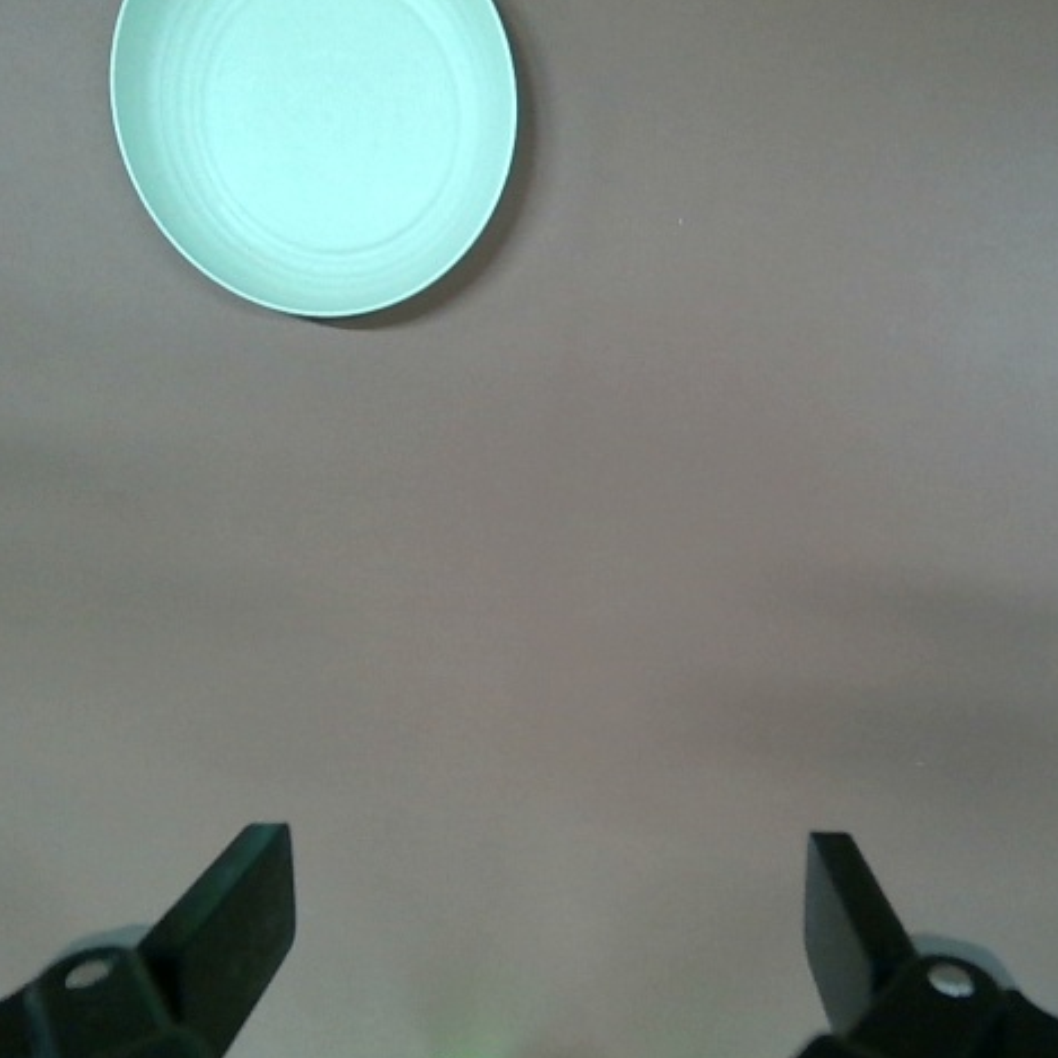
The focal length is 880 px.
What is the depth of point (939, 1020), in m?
0.097
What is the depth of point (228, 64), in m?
0.495
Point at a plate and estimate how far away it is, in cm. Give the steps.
Pixel: (316, 131)
Edges: (122, 151), (510, 151)
Size in the image = 510 - 122 = 388 px
True size ~ 21.8 cm
Distance = focal length * true size / size in the image = 880 * 21.8 / 388 = 49.4 cm
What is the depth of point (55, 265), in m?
0.527
